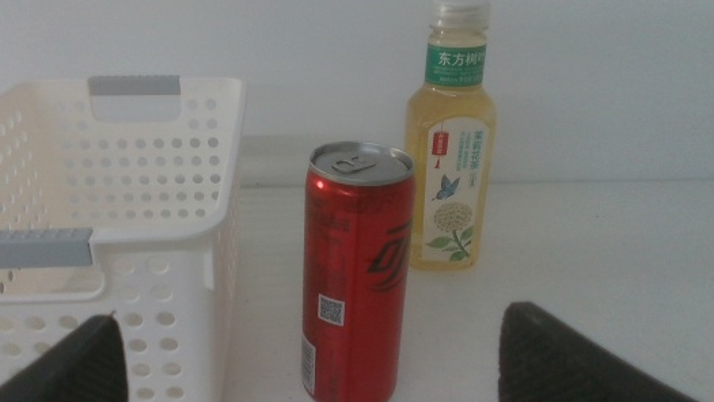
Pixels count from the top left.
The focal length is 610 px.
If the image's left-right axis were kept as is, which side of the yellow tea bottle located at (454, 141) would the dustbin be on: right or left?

left

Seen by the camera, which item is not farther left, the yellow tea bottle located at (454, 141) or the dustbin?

the yellow tea bottle

